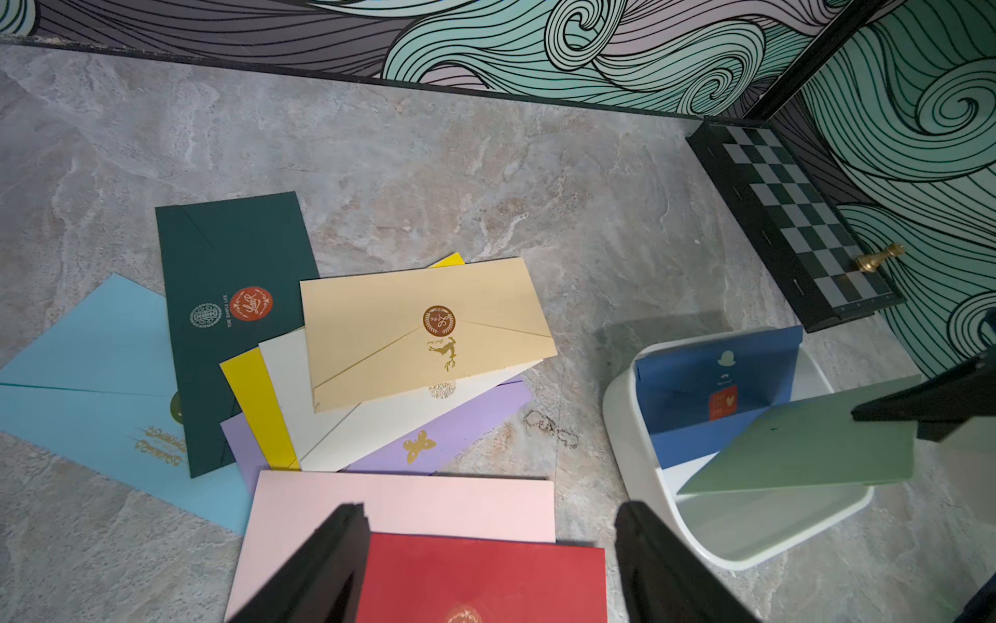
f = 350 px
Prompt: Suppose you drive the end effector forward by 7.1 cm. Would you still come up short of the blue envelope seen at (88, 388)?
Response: yes

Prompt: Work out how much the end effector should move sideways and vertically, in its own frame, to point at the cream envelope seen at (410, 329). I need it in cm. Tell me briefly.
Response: Go 7.4 cm left and 6.5 cm down.

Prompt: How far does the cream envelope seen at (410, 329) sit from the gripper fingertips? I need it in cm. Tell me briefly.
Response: 23.7 cm, roughly.

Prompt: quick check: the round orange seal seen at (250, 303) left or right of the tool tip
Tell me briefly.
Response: From what I can see, left.

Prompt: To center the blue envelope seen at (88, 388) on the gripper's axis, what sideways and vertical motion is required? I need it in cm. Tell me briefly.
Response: It's 28.5 cm left and 6.4 cm down.

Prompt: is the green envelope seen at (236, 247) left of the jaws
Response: yes

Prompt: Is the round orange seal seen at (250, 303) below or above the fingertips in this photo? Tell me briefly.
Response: In the photo, the round orange seal seen at (250, 303) is above the fingertips.

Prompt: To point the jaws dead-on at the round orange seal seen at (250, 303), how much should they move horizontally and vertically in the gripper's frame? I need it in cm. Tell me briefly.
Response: Shift 20.0 cm left and 3.4 cm down.

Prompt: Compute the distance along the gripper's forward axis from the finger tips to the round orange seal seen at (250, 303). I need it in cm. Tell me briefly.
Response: The round orange seal seen at (250, 303): 20.2 cm.

